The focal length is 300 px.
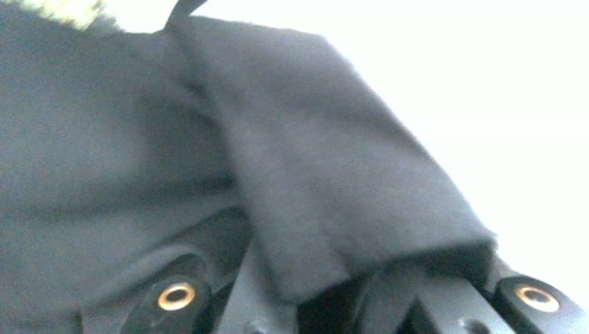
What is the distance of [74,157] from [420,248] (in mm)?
157

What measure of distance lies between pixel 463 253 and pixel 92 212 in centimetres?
15.4

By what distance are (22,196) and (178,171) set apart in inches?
2.77

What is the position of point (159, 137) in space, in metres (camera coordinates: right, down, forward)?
(-0.066, -0.015, 0.148)

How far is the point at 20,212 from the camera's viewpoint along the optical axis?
137mm

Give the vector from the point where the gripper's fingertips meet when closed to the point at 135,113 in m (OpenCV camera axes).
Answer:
(-0.089, -0.036, 0.040)

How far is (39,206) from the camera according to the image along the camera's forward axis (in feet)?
0.459

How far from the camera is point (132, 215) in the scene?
14.1 centimetres

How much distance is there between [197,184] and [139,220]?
31mm

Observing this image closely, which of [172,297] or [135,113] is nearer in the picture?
[172,297]

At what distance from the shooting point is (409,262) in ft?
0.215

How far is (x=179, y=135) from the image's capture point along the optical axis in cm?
14.6

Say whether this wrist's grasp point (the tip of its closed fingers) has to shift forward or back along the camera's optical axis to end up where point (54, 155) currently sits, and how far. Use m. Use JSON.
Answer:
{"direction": "forward", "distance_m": 0.031}

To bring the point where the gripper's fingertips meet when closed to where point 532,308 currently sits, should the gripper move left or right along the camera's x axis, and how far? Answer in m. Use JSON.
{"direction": "right", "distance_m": 0.036}

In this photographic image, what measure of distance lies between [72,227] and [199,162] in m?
0.067

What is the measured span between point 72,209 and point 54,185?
0.045 ft

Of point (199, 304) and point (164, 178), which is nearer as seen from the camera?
point (199, 304)

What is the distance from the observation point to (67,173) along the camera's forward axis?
14.3 cm

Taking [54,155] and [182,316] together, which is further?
[54,155]

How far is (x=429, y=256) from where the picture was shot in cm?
6.5

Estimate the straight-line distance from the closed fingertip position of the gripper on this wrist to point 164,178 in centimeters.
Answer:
7.9

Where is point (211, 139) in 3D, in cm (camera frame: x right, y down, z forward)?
(-3.8, -1.3, 14.1)

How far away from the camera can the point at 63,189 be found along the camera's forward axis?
0.468 feet

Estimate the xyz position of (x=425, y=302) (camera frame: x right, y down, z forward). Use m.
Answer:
(0.025, 0.025, 0.056)

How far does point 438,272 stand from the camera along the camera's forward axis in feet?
0.213
